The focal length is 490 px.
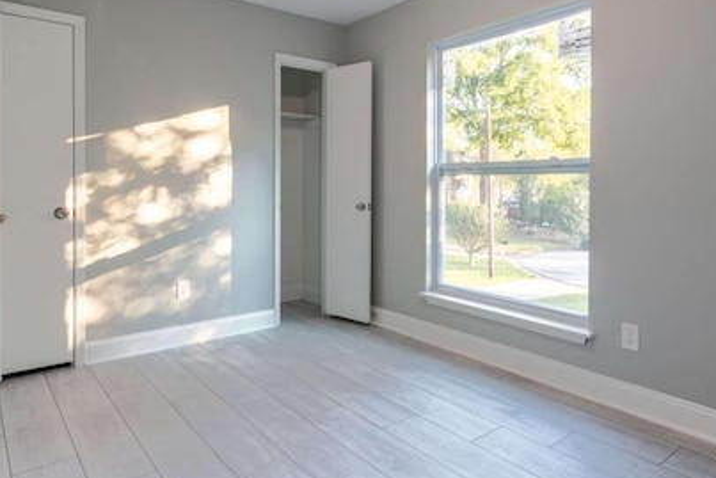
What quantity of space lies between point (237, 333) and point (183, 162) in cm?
131

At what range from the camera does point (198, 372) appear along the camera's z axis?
3.07 meters

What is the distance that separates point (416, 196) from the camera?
12.0 ft

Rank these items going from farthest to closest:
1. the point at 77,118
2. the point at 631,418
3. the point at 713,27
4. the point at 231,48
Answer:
the point at 231,48 > the point at 77,118 > the point at 631,418 > the point at 713,27

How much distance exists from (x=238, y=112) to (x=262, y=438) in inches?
92.4

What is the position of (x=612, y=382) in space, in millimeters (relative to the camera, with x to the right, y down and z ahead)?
(1308, 731, 2535)

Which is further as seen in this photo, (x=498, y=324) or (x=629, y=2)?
(x=498, y=324)

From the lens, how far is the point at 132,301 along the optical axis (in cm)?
337

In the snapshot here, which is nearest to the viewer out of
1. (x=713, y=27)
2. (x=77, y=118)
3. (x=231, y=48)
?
(x=713, y=27)

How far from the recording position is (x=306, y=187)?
16.7 ft

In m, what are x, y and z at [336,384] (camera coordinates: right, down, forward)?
(-0.11, 0.81, 2.86)

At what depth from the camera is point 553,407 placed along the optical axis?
8.33ft

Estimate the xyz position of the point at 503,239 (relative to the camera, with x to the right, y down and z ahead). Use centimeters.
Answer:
(95, -1, 318)

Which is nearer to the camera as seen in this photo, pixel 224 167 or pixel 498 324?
pixel 498 324

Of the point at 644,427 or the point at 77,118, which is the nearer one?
the point at 644,427

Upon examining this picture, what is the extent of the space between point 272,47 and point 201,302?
6.63ft

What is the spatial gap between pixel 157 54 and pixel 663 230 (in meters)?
3.22

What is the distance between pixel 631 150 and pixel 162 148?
288 centimetres

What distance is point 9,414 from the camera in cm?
257

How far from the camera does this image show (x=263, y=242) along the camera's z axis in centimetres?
393

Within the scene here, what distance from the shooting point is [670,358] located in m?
2.30

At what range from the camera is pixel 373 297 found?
4.10 meters

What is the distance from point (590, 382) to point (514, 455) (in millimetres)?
795
